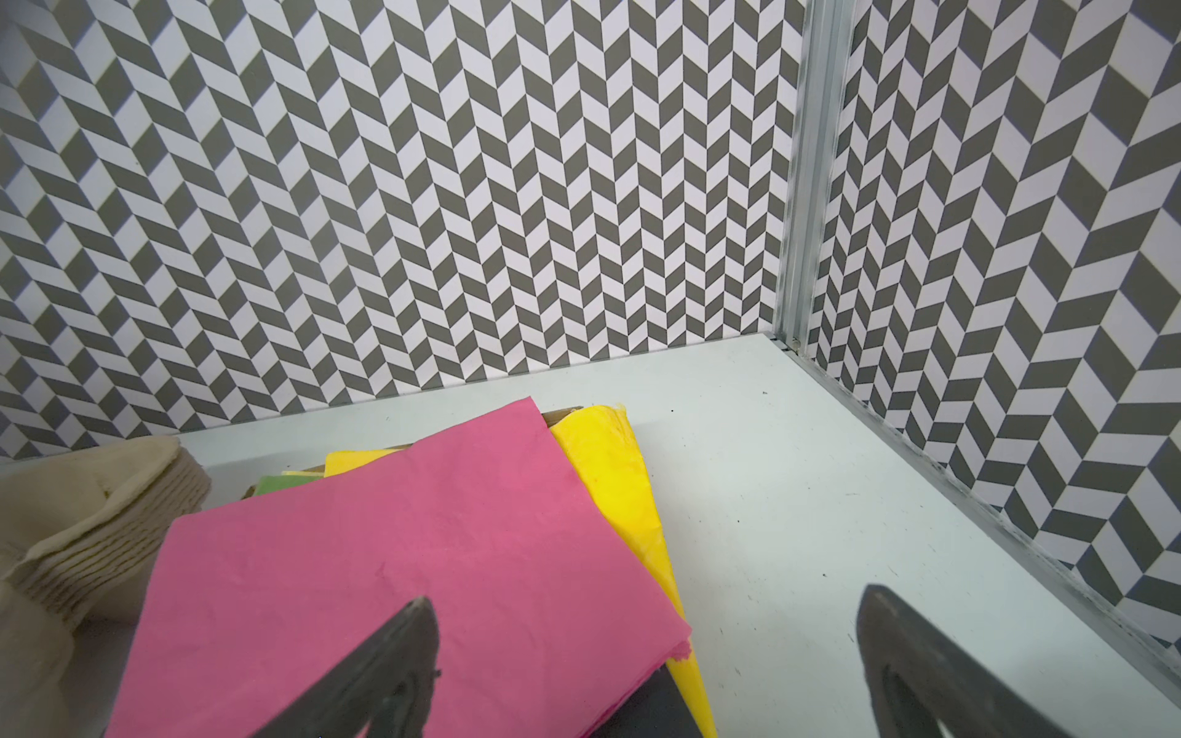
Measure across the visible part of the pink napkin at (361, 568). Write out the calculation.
Actual size ≈ 23.7 cm
Edge pixels: (155, 568), (647, 568)
Size in the image = 647 - 155 = 492 px
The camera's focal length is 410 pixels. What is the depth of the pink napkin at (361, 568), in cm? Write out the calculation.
Distance = focal length · actual size / size in the image = 410 · 23.7 / 492 = 19.8 cm
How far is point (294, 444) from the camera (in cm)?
38.1
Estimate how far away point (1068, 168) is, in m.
0.263
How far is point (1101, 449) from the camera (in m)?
0.274
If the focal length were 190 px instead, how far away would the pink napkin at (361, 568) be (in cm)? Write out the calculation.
Distance = focal length · actual size / size in the image = 190 · 23.7 / 492 = 9.2 cm
